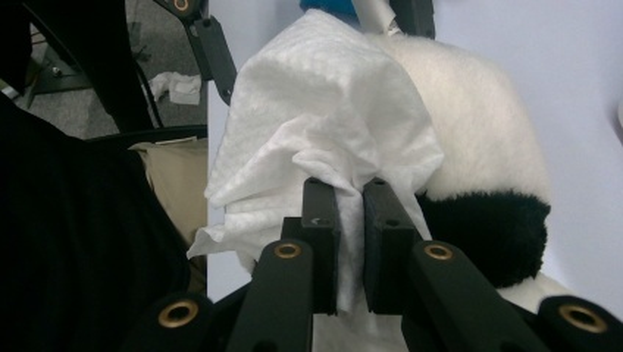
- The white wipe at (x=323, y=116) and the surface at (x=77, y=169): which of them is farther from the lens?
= surface at (x=77, y=169)
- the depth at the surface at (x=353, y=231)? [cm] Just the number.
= 9.1
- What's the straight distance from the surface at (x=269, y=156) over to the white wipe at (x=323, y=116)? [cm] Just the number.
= 2.0
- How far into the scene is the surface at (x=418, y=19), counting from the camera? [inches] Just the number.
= 5.4
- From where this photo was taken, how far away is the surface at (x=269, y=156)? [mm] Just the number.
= 98
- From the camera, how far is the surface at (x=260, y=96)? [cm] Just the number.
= 10.6
